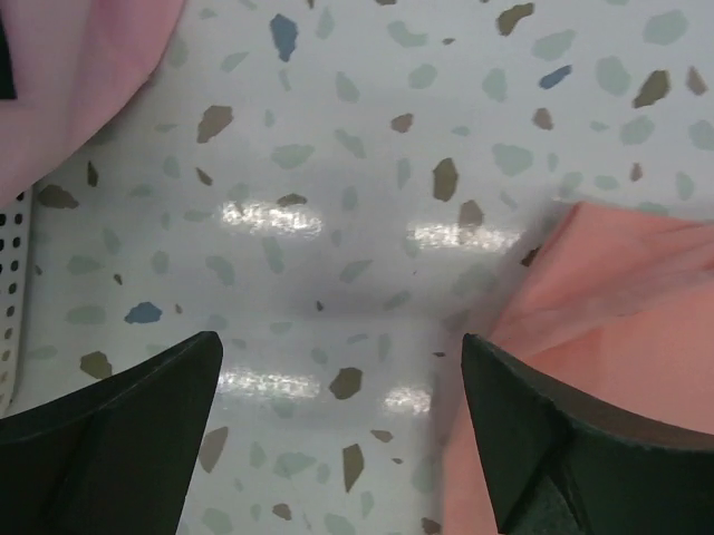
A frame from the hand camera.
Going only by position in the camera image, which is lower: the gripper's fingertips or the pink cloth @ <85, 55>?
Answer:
the gripper's fingertips
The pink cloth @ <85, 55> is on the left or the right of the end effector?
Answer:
left
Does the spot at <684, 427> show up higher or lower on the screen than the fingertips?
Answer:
lower
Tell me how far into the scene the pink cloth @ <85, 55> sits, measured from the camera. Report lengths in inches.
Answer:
7
